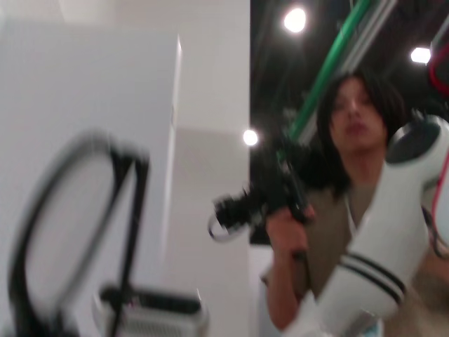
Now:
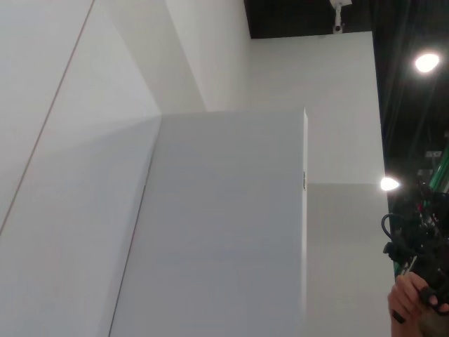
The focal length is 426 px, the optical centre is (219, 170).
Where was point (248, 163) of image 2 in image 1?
[112, 90]
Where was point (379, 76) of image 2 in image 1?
[251, 29]
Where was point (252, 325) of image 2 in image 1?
[104, 267]
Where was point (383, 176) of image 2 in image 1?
[247, 128]
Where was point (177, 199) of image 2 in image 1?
[21, 123]
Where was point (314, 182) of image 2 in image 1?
[184, 126]
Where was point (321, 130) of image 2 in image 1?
[193, 74]
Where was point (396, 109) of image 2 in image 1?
[263, 66]
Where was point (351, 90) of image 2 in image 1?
[225, 36]
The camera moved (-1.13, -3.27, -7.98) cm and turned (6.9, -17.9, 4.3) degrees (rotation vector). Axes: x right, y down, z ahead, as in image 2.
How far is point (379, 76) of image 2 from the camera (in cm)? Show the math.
Same point in image 1: (251, 29)
Lens distortion: small
With the camera's turn undone = (251, 29) rotated by (-6.9, 17.9, -4.3) degrees = (380, 69)
Parallax in y = 69 − 76 = -7 px, too small to triangulate
Depth by eye ≈ 349.1 cm
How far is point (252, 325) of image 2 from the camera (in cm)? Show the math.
Same point in image 1: (104, 267)
Lens distortion: small
With the camera's turn undone = (104, 267) rotated by (-6.9, 17.9, -4.3) degrees = (248, 323)
Parallax in x = 248 − 252 = -4 px, too small to triangulate
Depth by eye ≈ 84.4 cm
